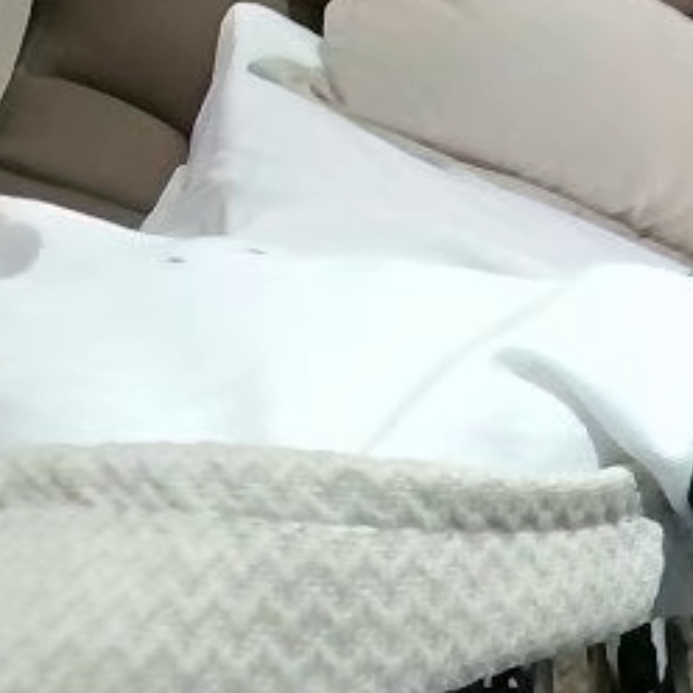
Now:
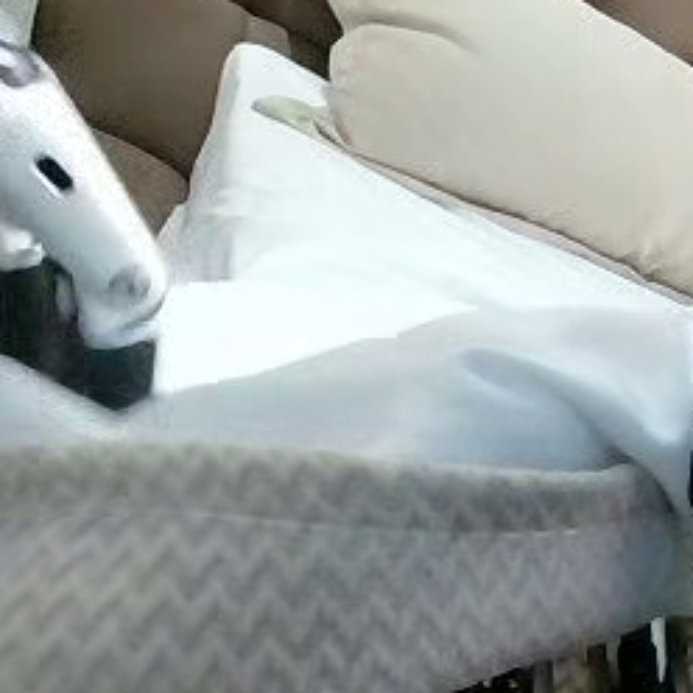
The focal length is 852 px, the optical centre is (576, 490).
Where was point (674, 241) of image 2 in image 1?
[668, 197]
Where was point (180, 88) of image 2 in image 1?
[178, 47]
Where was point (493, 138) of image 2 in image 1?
[486, 96]
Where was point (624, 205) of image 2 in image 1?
[617, 161]
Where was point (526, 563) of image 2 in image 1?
moved
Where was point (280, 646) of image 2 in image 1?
moved
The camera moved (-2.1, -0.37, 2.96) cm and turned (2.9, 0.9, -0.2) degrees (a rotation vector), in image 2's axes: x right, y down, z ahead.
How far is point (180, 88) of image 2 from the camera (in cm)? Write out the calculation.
Same point in image 1: (178, 47)
Lens distortion: small
With the camera's turn undone = (178, 47) rotated by (-2.9, -0.9, 0.2) degrees = (173, 96)
Parallax in y = 96 - 88 = 8 px, too small to triangulate
Depth by eye: about 91.4 cm
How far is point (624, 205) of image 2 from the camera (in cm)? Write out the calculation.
Same point in image 1: (617, 161)
Lens distortion: small
With the camera's turn undone = (617, 161) rotated by (-2.9, -0.9, 0.2) degrees = (604, 210)
Parallax in x = 604 - 624 = -20 px
Pixels from centre = 604 - 576 = 28 px
Depth = (focal length * move right - pixels from centre * move ahead) / parallax = (852 * (-2.1) - 28 * 2.96) / (-20) = (-1789.2 - 82.88) / (-20) = -1872.08 / (-20) = 93.6 cm
